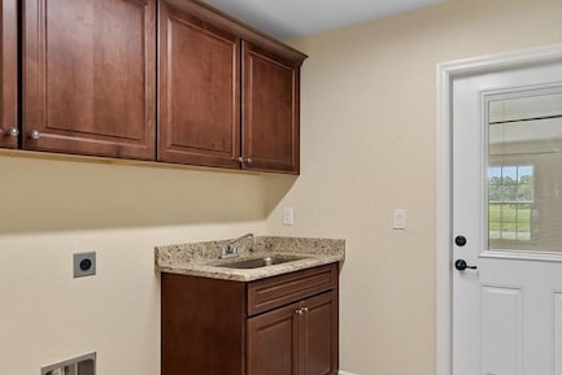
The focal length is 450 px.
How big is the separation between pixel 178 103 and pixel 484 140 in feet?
5.69

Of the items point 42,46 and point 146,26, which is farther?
point 146,26

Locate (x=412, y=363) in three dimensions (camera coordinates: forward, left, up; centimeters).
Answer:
(278, -81, -109)

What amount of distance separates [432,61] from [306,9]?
0.83 m

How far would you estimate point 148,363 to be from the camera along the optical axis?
98.4 inches

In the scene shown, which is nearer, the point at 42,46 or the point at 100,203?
the point at 42,46

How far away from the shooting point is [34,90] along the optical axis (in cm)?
173

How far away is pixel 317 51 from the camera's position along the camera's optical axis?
10.5 ft

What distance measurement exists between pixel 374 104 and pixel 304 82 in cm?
57

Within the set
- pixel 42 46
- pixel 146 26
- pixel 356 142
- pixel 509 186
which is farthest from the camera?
pixel 356 142

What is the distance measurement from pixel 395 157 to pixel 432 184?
30 cm

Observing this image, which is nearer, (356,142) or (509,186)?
(509,186)

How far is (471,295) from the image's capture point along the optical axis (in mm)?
2655

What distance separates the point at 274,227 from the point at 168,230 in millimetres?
945

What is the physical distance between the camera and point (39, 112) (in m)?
1.74

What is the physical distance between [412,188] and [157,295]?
5.38ft

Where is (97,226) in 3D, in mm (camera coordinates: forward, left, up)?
(2287, 921, -197)

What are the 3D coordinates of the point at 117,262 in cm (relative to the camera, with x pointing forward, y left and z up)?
(236, 85, -39)

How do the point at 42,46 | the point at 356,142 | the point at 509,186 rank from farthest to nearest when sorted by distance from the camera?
the point at 356,142 → the point at 509,186 → the point at 42,46

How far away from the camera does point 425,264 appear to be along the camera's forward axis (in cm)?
275

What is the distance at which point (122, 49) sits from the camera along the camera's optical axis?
2063 millimetres

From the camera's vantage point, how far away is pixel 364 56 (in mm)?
2994

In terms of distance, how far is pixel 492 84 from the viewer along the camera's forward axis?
2609 mm
